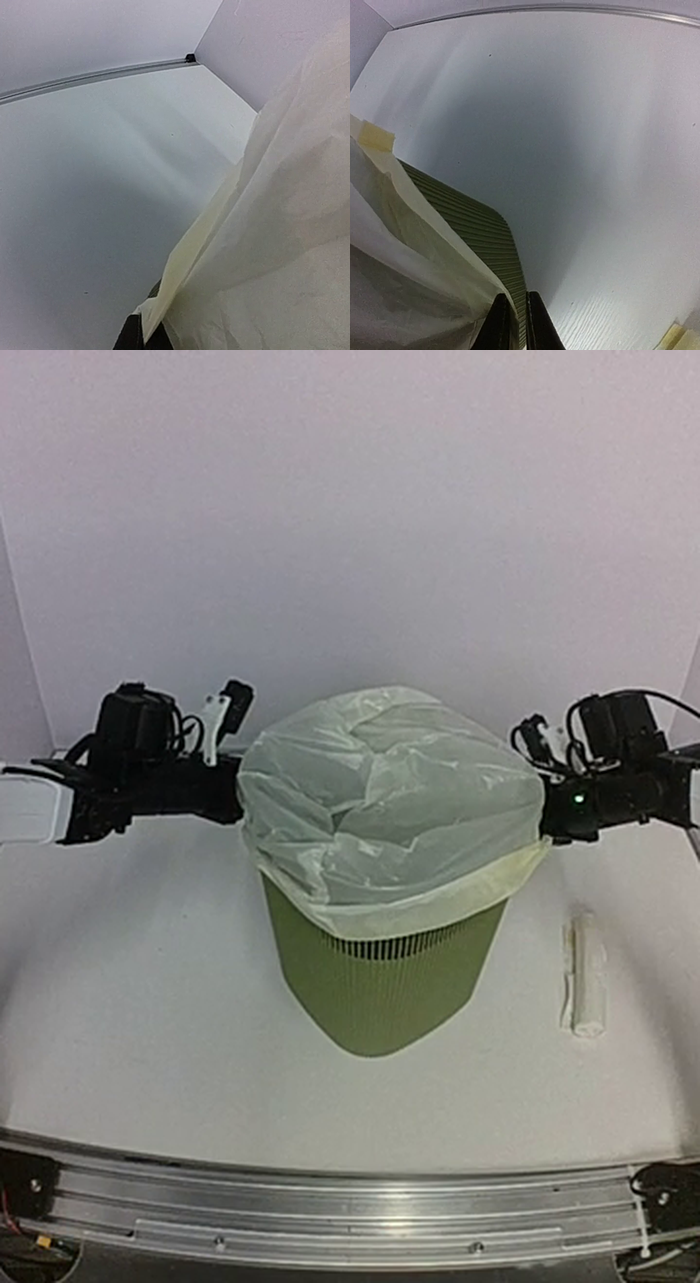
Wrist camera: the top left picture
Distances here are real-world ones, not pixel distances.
need distance pixel (67, 53) to pixel (324, 22)
No need to be exact. 550 millimeters
From this vantage point, how far off is pixel (198, 179)? No need to be exact. 452 millimeters
How far away from the viewer does pixel (67, 53) sit? No need to be exact. 450 millimeters
What's the distance to pixel (187, 111) from the camera position? No need to be exact. 559 millimeters
What is the direct line distance between pixel (5, 215) and pixel (58, 300)? No need to be exact. 111 millimeters
If you measured straight from pixel (198, 179) to pixel (187, 111) with a ruler, what would you get? No need to be exact. 168 millimeters
between pixel (324, 22) and pixel (58, 300) which is further from camera pixel (324, 22)
